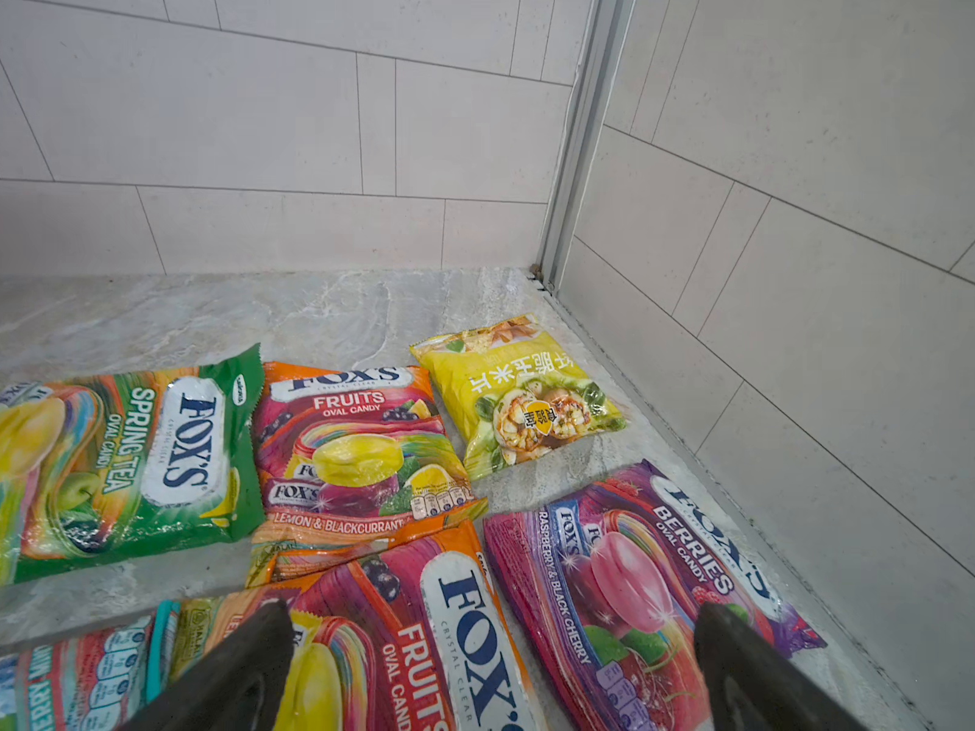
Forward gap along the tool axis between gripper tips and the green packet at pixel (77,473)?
4 inches
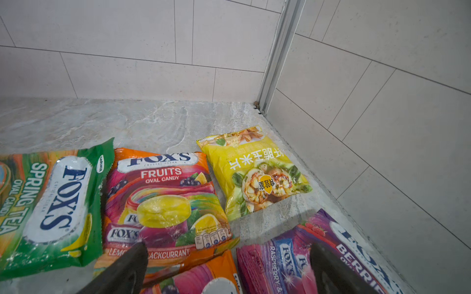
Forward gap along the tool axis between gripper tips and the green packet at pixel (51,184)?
3 inches
